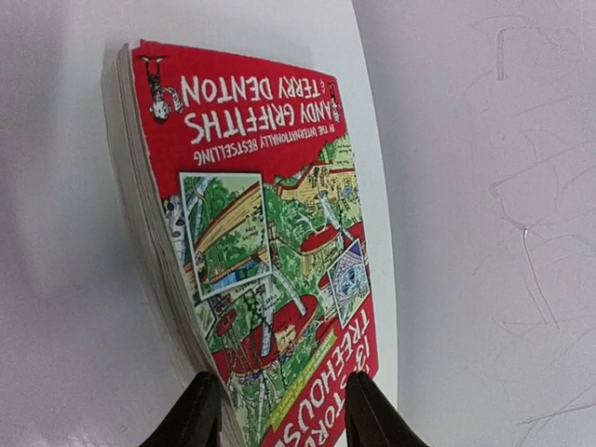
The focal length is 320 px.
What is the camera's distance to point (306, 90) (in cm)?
14.9

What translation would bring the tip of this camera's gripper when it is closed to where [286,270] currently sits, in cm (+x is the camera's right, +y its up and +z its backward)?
(-0.4, 3.3, -3.2)

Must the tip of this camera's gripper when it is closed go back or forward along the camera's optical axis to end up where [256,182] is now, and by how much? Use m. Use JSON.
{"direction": "forward", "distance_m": 0.021}

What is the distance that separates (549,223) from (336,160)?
187mm

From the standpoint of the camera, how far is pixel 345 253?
0.17 metres

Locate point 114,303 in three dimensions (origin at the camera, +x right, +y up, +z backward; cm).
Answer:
(-6.2, -2.8, -9.8)

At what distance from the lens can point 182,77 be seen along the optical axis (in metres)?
0.09

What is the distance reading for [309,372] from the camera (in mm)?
130

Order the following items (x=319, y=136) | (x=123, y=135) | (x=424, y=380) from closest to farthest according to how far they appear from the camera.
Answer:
(x=123, y=135) < (x=319, y=136) < (x=424, y=380)

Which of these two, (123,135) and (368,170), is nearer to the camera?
(123,135)

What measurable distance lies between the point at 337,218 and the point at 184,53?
10.8 centimetres

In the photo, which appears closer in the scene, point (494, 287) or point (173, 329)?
point (173, 329)

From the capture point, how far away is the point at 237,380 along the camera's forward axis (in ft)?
0.31

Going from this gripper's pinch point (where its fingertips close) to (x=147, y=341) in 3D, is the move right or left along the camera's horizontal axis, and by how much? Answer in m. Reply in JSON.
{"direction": "left", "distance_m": 0.056}

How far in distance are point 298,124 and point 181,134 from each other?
0.07 m

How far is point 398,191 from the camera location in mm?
265

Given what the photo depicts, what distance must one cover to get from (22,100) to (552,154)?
0.31 m

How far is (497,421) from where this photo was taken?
244mm

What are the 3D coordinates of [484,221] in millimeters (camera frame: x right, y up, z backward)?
(160, 3, -233)

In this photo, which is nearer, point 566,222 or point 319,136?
point 319,136

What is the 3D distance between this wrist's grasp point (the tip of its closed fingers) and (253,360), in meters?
0.02

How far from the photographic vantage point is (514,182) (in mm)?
212

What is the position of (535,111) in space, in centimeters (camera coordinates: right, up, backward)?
(18.9, 8.7, -18.8)

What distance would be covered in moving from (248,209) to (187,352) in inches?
2.06

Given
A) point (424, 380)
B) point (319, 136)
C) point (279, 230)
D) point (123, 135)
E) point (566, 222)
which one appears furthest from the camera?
point (424, 380)

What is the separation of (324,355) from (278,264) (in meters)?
0.05

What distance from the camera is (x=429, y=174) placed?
0.26 meters
